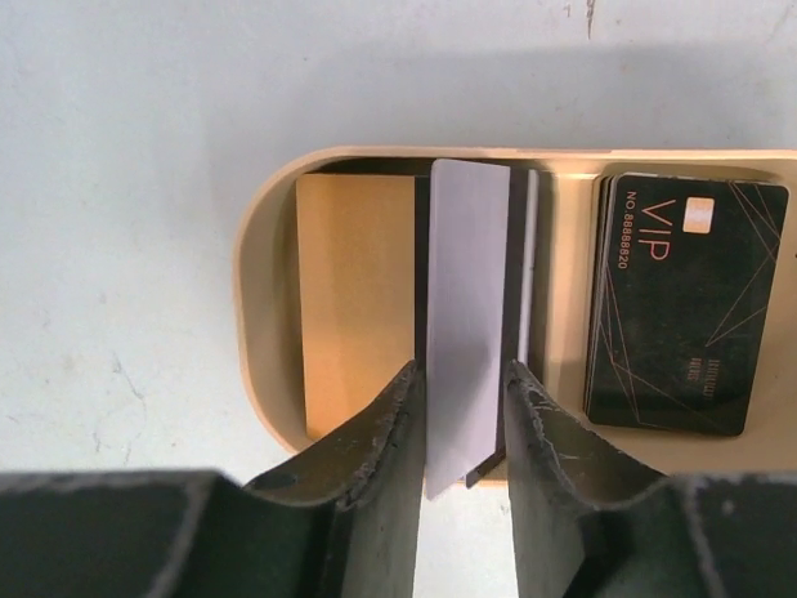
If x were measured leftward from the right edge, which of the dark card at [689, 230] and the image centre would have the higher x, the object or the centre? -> The centre
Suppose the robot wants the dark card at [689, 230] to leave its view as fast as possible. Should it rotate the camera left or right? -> Left
